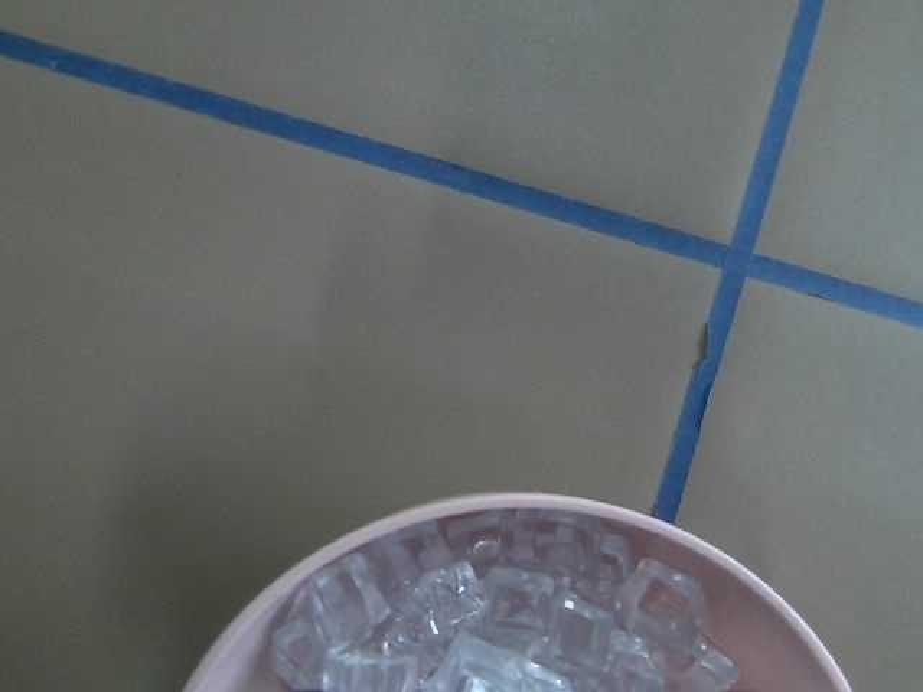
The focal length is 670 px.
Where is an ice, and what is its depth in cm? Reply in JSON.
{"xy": [351, 671], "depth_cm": 20.8}
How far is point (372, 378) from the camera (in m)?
0.272
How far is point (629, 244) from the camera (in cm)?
27.5
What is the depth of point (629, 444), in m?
0.274
